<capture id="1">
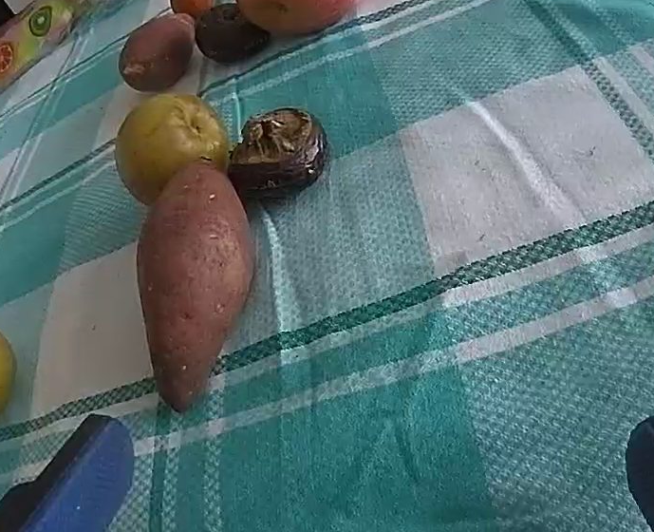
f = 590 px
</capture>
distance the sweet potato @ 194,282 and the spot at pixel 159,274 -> roughly 0.012 m
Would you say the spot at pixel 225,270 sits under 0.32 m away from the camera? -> yes
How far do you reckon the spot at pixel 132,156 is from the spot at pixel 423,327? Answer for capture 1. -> roughly 0.137 m
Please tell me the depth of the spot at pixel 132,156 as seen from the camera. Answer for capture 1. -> roughly 0.224 m
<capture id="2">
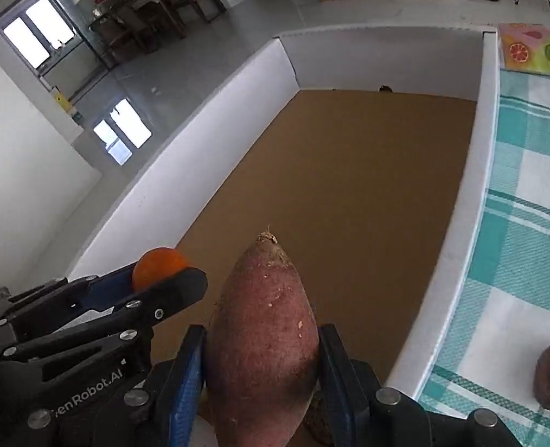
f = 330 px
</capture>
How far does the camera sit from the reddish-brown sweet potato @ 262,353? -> roughly 0.096 m
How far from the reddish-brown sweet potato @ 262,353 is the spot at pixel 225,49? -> roughly 2.855 m
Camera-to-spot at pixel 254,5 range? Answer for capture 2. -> roughly 3.199 m
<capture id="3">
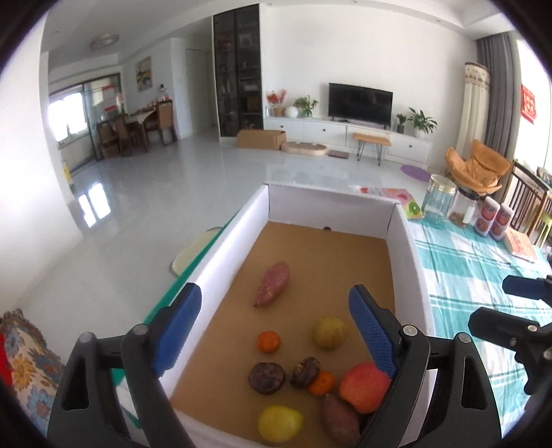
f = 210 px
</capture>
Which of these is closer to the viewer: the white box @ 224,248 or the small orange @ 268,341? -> the small orange
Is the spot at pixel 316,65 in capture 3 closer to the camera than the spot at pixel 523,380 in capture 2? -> no
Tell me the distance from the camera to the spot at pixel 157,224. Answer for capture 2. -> roughly 0.338 m
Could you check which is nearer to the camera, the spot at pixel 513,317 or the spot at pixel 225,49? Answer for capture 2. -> the spot at pixel 513,317
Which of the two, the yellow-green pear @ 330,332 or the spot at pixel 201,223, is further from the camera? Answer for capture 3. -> the spot at pixel 201,223
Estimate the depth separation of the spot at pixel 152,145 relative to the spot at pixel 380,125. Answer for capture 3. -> roughly 1.209 m
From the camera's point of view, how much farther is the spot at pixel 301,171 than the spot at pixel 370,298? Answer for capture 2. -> roughly 0.118 m
